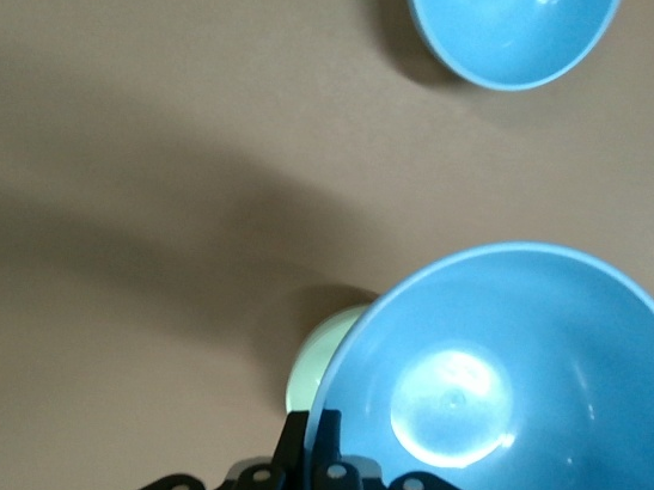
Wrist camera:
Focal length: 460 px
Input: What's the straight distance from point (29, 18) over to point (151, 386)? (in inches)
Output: 10.2
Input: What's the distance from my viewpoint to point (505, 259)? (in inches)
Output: 5.7
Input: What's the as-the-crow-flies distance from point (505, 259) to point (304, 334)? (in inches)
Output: 9.5
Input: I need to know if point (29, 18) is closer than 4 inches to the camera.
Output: no
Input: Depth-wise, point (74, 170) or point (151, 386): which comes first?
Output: point (74, 170)
